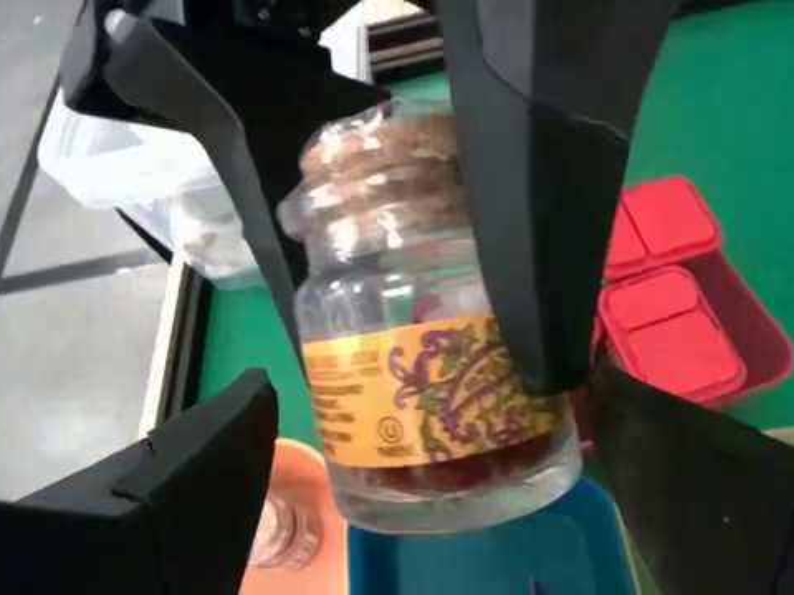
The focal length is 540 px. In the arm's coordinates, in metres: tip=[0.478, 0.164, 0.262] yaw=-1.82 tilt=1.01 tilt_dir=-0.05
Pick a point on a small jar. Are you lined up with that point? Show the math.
Small jar: at (452, 448)
Going straight down, the gripper lands at: (431, 398)
Gap right in the picture ≈ 0.006 m
Gap up in the picture ≈ -0.017 m
Picture right, in the arm's axes = (cos(yaw), sin(yaw)) = (cos(-1.82), sin(-1.82)) = (-0.247, -0.969)
Picture up, in the arm's axes = (-sin(yaw), cos(yaw)) = (0.969, -0.247)
Move = gap right · picture right + gap up · picture up = 0.006 · (-0.247, -0.969) + (-0.017) · (0.969, -0.247) = (-0.018, -0.002) m
New position = tip + move = (0.478, 0.164) + (-0.018, -0.002) = (0.460, 0.162) m
Length of the move = √((-0.018)² + (-0.002)²) = 0.018 m
Lined up (within 0.02 m)? 0.018 < 0.02, so yes
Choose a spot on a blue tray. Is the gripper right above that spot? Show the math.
Blue tray: at (559, 546)
Going straight down, the gripper lands at: (431, 398)
Gap right in the picture ≈ 0.018 m
Gap up in the picture ≈ 0.018 m, after correcting for the viewing angle (in raw pixels, the point is below the landing spot)
Picture right, in the arm's axes = (cos(yaw), sin(yaw)) = (cos(-1.82), sin(-1.82)) = (-0.247, -0.969)
Picture up, in the arm's axes = (-sin(yaw), cos(yaw)) = (0.969, -0.247)
Move = gap right · picture right + gap up · picture up = 0.018 · (-0.247, -0.969) + 0.018 · (0.969, -0.247) = (0.013, -0.022) m
New position = tip + move = (0.478, 0.164) + (0.013, -0.022) = (0.491, 0.142) m
Length of the move = √(0.013² + (-0.022)²) = 0.026 m
Lined up (within 0.02 m)? 0.026 ≥ 0.02, so no
